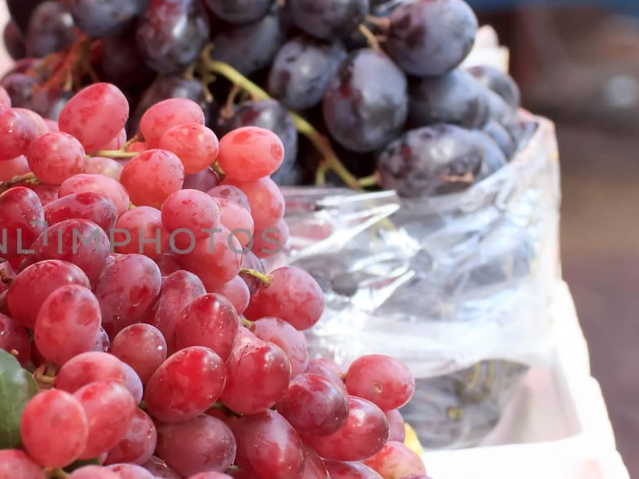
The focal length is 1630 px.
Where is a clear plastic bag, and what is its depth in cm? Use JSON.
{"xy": [440, 283], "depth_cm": 62.9}
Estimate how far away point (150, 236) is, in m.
0.46
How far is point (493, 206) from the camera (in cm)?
63.2
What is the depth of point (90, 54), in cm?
66.4
